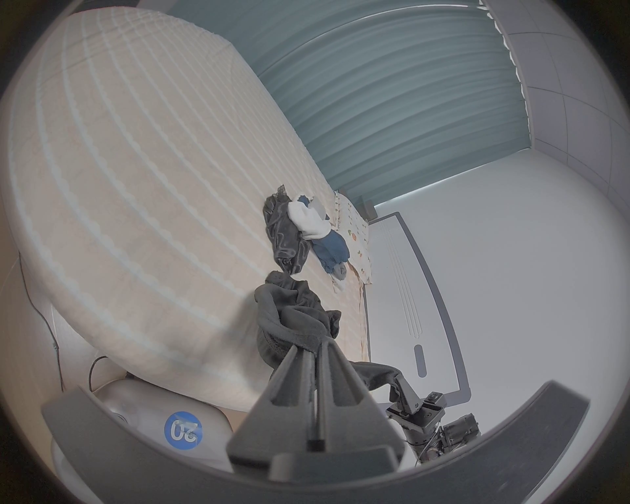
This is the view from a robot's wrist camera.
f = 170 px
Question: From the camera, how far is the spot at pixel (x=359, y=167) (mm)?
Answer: 1561 millimetres

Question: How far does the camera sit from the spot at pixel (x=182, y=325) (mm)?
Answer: 204 millimetres

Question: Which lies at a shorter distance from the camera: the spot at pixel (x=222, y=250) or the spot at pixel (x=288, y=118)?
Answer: the spot at pixel (x=222, y=250)

